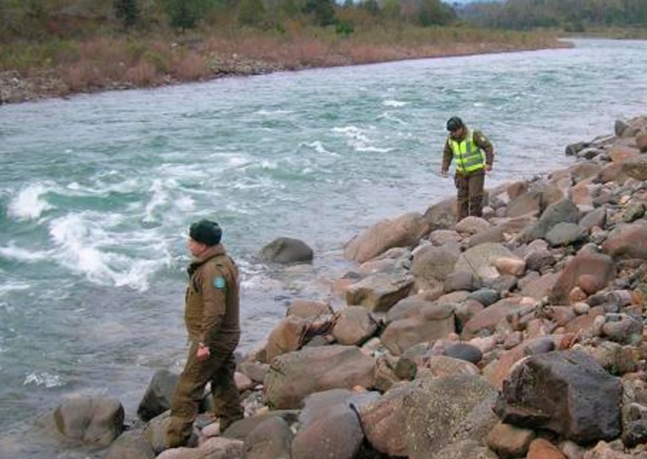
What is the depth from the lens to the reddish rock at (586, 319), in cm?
687.1
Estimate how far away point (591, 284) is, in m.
7.711
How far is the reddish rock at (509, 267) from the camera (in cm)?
985.2
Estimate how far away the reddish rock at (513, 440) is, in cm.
507.8
